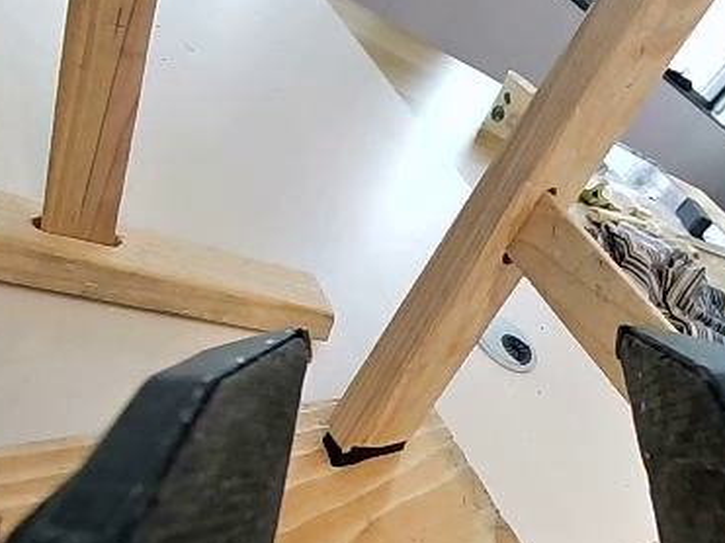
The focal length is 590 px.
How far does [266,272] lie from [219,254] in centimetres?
2.3

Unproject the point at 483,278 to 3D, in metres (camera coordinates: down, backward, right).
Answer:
(0.002, -0.214, 0.044)

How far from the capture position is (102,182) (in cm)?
25.0

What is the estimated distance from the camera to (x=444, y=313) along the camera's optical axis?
21.3 cm

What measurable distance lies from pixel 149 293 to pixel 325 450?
0.334ft

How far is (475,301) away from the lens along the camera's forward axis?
0.218m

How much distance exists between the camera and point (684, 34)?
19.3 centimetres

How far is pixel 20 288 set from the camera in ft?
0.832

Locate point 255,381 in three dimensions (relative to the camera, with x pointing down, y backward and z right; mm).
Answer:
(15, -84, -15)

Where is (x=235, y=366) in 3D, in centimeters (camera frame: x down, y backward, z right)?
(1.2, -8.0, -1.6)

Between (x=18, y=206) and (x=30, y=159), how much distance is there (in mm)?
66

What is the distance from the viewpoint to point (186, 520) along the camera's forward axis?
0.065 metres

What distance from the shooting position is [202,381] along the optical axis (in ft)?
0.244

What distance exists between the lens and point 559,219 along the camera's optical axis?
0.648ft

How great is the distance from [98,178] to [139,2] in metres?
0.067

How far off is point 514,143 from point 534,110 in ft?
0.040

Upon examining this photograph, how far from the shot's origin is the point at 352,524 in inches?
8.51
